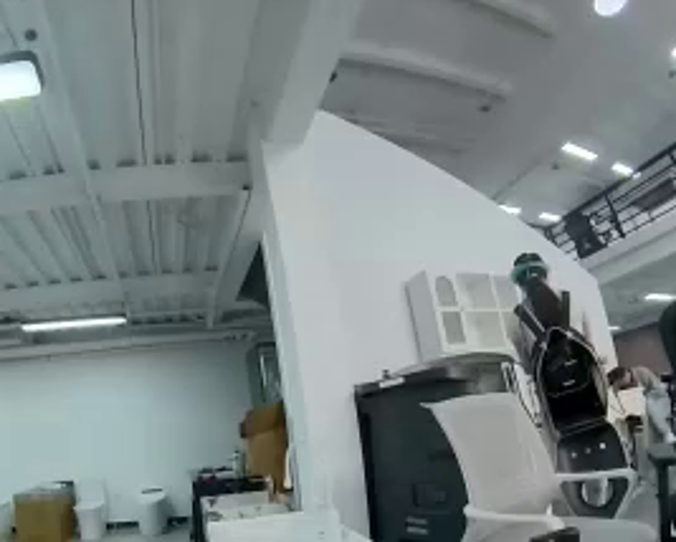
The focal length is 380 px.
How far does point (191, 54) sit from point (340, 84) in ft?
13.984

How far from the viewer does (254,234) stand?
9.849ft

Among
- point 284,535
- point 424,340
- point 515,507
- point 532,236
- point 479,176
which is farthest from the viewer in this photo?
point 479,176

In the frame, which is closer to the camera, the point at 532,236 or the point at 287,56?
the point at 287,56

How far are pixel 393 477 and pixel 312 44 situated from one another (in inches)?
70.72

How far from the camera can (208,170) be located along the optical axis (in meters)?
2.404

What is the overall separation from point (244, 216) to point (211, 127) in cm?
71.1

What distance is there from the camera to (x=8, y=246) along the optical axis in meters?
2.418

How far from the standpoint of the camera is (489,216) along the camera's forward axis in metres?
3.898

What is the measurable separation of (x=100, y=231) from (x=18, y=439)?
3375mm

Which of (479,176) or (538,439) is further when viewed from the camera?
(479,176)

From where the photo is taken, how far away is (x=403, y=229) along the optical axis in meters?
3.384

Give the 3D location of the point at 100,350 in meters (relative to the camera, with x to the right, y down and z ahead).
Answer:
(-3.020, 0.931, 4.179)

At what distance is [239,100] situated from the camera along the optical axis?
6.854ft

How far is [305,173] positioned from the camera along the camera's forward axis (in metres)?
2.097

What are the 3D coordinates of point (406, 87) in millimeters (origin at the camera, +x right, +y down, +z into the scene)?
(1090, -2690, 5889)

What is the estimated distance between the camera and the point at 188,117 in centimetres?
204.9

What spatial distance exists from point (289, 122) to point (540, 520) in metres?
1.913

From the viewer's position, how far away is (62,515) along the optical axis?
113.20 inches

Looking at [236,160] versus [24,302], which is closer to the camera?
[236,160]

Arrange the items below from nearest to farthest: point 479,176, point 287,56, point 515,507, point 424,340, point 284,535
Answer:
point 515,507 → point 284,535 → point 287,56 → point 424,340 → point 479,176

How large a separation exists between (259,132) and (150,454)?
4.018 meters

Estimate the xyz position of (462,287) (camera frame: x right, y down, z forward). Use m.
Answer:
(0.958, 0.105, 3.111)
